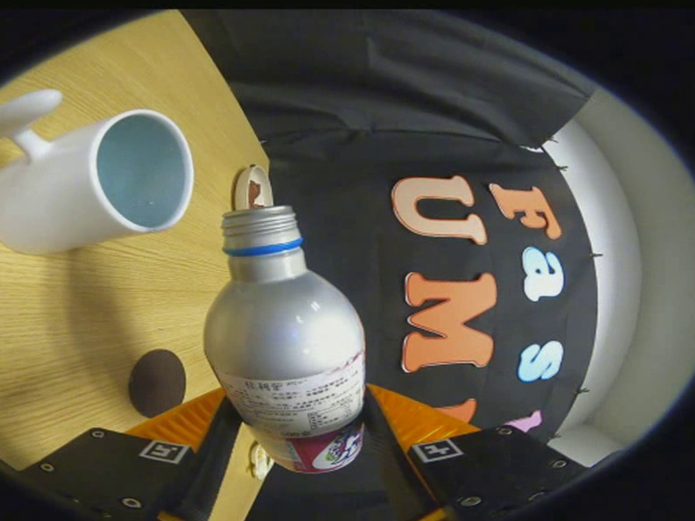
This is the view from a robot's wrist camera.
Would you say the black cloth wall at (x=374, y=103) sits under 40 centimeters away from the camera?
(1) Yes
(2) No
2

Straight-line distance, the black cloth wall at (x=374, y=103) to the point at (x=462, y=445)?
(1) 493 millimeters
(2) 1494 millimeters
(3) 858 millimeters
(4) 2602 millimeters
3

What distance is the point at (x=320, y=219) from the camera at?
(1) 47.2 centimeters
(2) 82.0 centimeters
2

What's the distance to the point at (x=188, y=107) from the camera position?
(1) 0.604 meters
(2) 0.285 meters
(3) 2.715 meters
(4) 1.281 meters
2

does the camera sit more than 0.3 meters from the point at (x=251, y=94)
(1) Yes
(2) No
1

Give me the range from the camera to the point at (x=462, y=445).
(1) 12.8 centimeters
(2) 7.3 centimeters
2

